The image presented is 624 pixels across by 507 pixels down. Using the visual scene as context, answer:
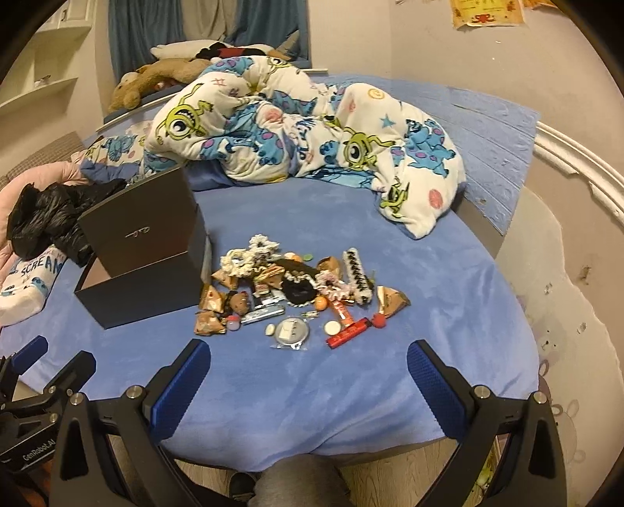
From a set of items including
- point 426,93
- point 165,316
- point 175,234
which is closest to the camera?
point 165,316

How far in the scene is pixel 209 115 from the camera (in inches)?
25.55

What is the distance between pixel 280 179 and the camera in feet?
2.778

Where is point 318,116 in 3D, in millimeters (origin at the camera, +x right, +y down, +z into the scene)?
(42, -606, 811)

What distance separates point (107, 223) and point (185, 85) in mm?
1174

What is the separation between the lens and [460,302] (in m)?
0.383

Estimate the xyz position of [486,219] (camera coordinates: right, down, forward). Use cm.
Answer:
(57.8, -15.8, 60.4)

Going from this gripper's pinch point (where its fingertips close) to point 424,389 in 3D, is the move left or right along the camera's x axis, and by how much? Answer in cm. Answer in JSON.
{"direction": "right", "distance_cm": 5.0}

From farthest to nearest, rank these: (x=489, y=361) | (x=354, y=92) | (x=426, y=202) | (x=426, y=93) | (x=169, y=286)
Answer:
(x=426, y=93), (x=354, y=92), (x=426, y=202), (x=169, y=286), (x=489, y=361)

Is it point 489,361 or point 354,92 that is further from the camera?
point 354,92

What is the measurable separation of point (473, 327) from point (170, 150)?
1.024m

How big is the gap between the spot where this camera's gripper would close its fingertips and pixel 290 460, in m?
0.205

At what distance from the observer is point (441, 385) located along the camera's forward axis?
0.072 metres

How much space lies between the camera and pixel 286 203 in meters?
0.708

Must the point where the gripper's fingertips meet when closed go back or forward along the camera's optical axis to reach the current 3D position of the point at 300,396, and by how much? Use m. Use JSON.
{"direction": "forward", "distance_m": 0.180}

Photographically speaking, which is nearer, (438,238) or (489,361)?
(489,361)

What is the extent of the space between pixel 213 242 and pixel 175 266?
9.10 inches

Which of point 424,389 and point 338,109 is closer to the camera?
point 424,389

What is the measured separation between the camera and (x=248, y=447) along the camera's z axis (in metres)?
0.258

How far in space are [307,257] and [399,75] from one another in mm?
1241

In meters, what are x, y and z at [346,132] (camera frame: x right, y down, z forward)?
(0.139, -0.495, 0.762)

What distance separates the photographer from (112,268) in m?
0.472

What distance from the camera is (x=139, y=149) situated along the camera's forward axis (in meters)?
1.071

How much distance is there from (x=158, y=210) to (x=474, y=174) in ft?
3.063

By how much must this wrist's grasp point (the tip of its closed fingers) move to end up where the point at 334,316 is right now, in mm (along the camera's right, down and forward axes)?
(44, 44, 273)

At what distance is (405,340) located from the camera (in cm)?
35.2

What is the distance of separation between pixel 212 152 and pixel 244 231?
358 mm
